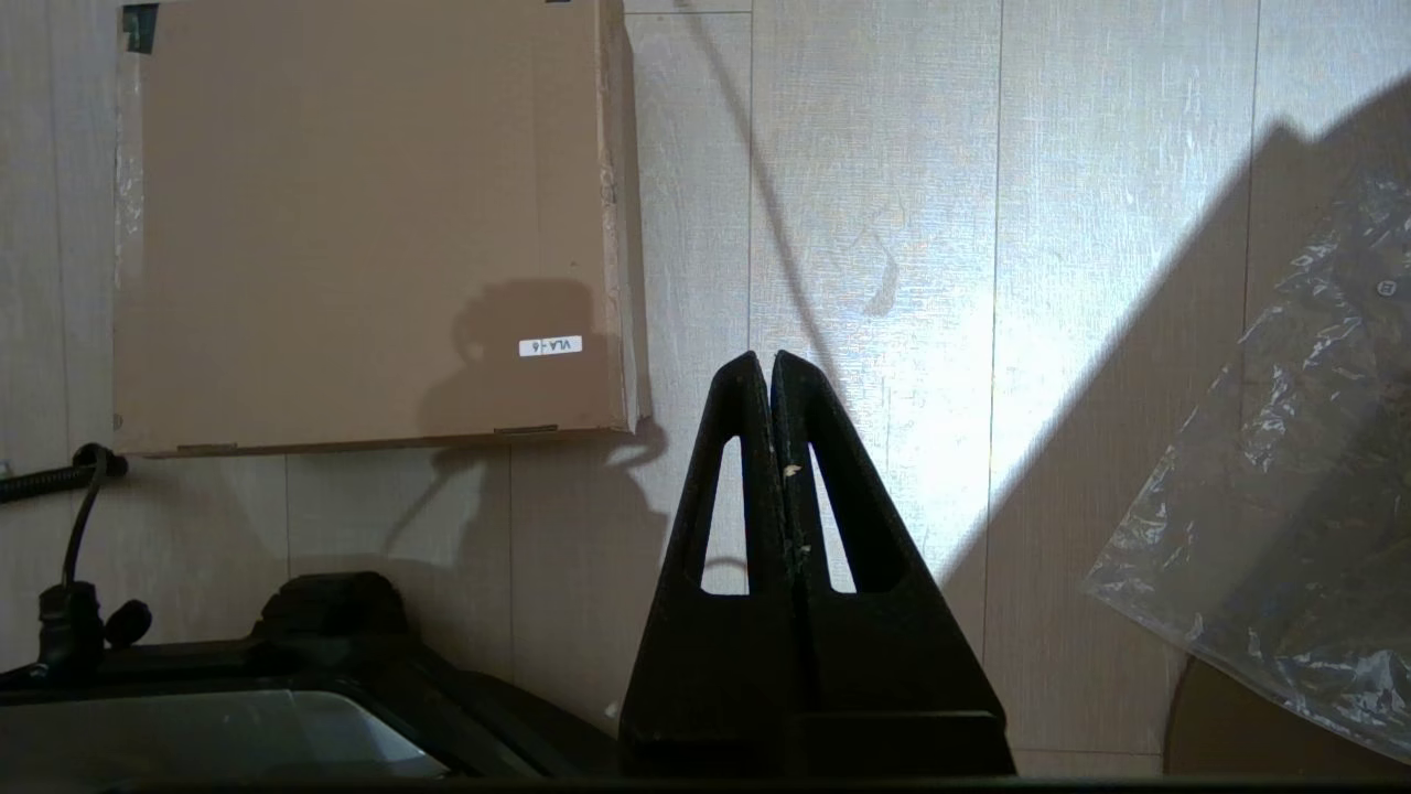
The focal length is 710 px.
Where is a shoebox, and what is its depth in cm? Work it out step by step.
Location: (364, 220)
Opposite edges: (141, 229), (626, 212)
Span in pixels = sqrt((626 - 141)**2 + (229 - 212)**2) = 485 px
Actual span ~ 34.0 cm
Depth = focal length * actual span / span in pixels = 710 * 34.0 / 485 = 49.8 cm
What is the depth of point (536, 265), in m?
0.497
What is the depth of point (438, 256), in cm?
49.6
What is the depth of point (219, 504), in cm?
65.5
